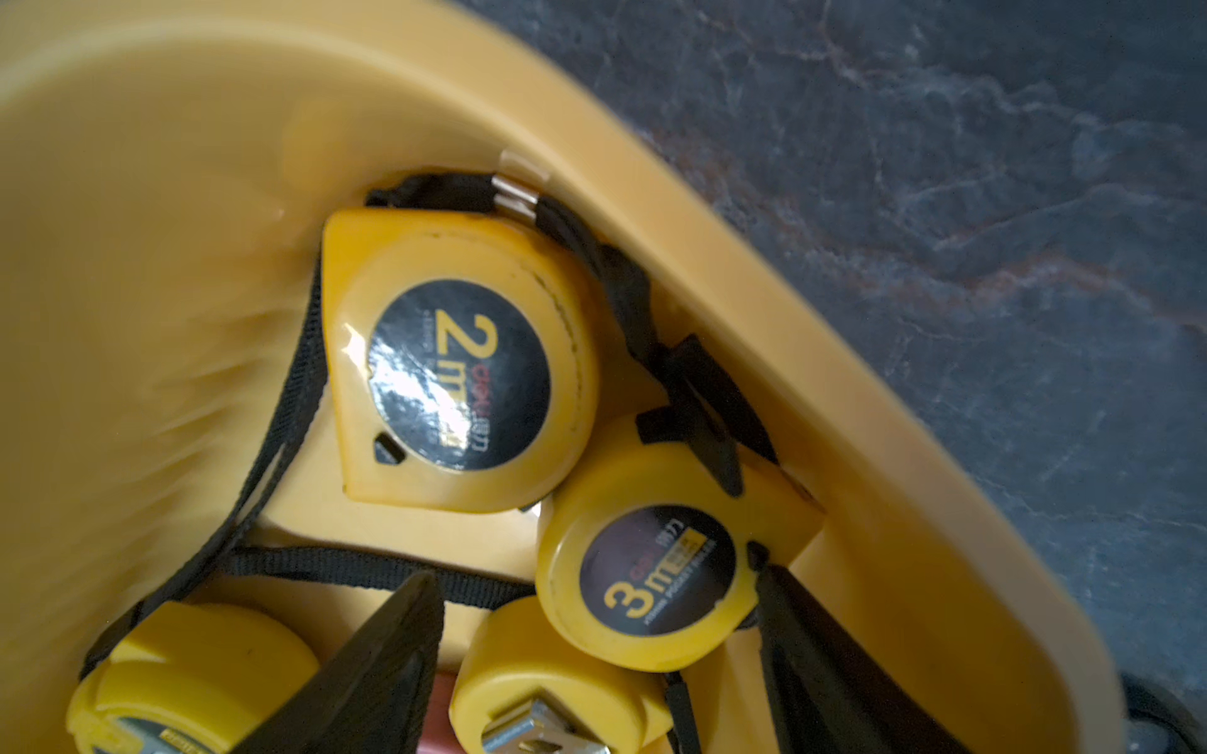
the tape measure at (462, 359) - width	5 centimeters
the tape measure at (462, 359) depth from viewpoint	8 centimeters
